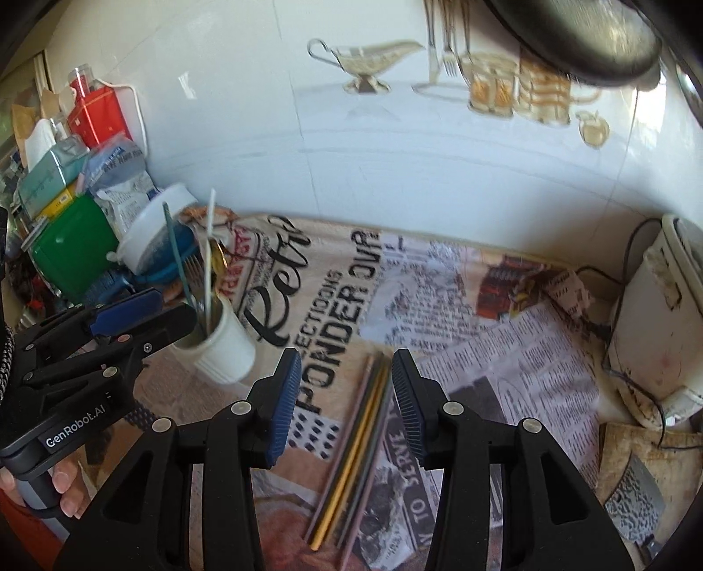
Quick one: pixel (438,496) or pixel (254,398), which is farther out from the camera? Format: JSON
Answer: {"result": "pixel (438,496)"}
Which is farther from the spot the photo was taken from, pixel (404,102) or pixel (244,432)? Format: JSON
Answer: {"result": "pixel (404,102)"}
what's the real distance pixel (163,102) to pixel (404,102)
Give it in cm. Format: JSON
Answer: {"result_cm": 40.9}
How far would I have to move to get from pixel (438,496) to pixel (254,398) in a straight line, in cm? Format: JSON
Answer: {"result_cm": 24.5}
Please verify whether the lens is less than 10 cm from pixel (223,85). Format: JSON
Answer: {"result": false}
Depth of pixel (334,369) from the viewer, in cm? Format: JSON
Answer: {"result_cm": 31.5}
